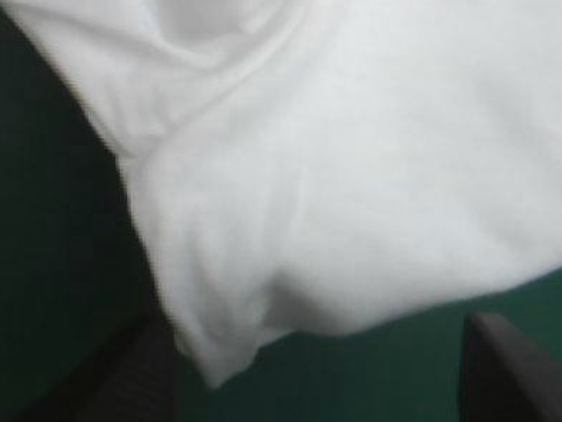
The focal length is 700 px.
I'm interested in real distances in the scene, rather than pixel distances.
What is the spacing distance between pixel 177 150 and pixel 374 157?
0.04 metres

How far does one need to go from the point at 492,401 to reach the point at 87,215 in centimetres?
8.4

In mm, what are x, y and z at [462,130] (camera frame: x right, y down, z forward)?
(37, -16, 141)

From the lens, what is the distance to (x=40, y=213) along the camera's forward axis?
0.462 feet

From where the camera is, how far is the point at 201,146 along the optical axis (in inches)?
4.85

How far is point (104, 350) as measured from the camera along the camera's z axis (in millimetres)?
104

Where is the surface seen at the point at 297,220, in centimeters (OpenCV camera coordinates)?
(0.3, 0.2, 13.3)

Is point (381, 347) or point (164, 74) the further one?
point (381, 347)

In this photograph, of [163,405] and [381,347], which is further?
[381,347]

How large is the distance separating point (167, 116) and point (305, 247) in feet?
0.12

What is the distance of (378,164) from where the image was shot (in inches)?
5.42

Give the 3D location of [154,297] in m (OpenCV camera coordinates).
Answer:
(-0.026, 0.018, 0.151)

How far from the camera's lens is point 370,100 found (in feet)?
0.44

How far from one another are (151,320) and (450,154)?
0.222ft

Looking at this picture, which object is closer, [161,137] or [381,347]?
[161,137]

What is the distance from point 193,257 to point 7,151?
4.2cm

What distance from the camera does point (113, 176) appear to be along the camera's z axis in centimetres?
14.0

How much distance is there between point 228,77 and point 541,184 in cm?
7.2

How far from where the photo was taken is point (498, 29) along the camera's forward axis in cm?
13.7

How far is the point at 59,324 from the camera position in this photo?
149 mm

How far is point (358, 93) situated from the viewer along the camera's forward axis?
0.13 meters
